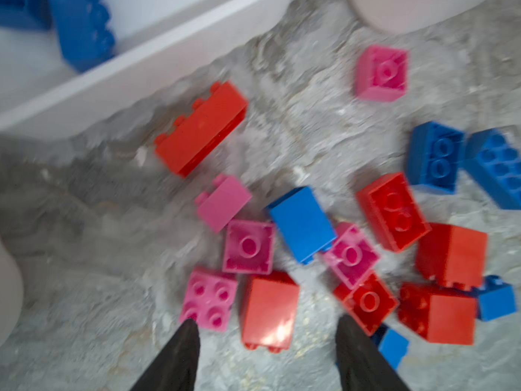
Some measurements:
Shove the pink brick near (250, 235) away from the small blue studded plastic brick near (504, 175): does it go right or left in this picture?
left
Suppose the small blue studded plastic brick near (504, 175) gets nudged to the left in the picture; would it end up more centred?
yes
